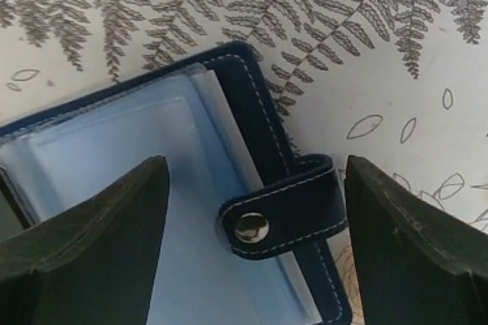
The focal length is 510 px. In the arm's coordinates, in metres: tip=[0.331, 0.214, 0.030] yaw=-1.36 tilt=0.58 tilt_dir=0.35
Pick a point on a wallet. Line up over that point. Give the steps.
Wallet: pixel (247, 278)
Going straight down, the gripper lands at: (258, 158)
Offset right in the image: about -0.003 m
Offset up in the image: about -0.039 m
Image right, in the arm's axes = (cos(yaw), sin(yaw)) = (cos(-1.36), sin(-1.36)) = (0.209, -0.978)
Image up, in the arm's axes = (-sin(yaw), cos(yaw)) = (0.978, 0.209)
Move = offset right * image right + offset up * image up = -0.003 * (0.209, -0.978) + (-0.039) * (0.978, 0.209) = (-0.039, -0.005) m
Target = tip + move = (0.331, 0.214) + (-0.039, -0.005) = (0.292, 0.209) m
Length of the move = sqrt((-0.039)^2 + (-0.005)^2) = 0.039 m
Lined up already (within 0.02 m)? 0.039 >= 0.02, so no
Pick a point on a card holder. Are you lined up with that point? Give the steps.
Card holder: pixel (281, 221)
Going straight down, the gripper lands at: (258, 158)
Offset right in the image: about 0.007 m
Offset up in the image: about -0.013 m
Image right, in the arm's axes = (cos(yaw), sin(yaw)) = (cos(-1.36), sin(-1.36)) = (0.209, -0.978)
Image up, in the arm's axes = (-sin(yaw), cos(yaw)) = (0.978, 0.209)
Move = offset right * image right + offset up * image up = 0.007 * (0.209, -0.978) + (-0.013) * (0.978, 0.209) = (-0.011, -0.010) m
Target = tip + move = (0.331, 0.214) + (-0.011, -0.010) = (0.320, 0.204) m
Length of the move = sqrt((-0.011)^2 + (-0.010)^2) = 0.015 m
Lined up (within 0.02 m)? 0.015 < 0.02, so yes
